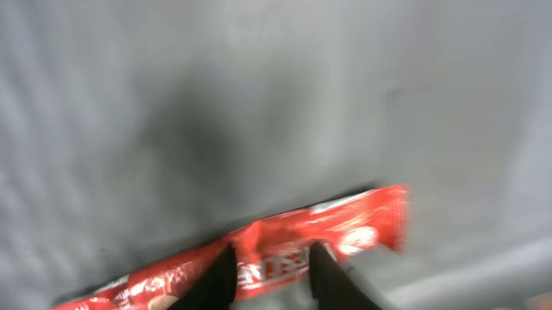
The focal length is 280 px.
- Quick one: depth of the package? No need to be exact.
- Depth: 12 centimetres.
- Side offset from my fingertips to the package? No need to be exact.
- My estimate is 3 centimetres to the right.
